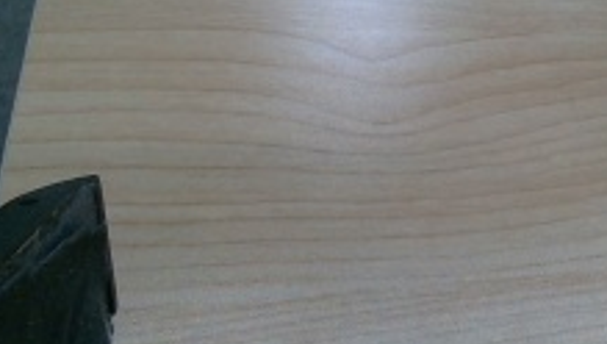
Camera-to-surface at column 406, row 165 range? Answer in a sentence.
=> In camera coordinates, the surface at column 406, row 165 has a depth of 149 mm.
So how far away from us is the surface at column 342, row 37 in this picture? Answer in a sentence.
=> The z-distance from the camera to the surface at column 342, row 37 is 177 mm.
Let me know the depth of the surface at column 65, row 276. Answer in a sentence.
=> The surface at column 65, row 276 has a depth from the camera of 76 mm.
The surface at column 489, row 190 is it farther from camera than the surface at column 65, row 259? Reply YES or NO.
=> YES
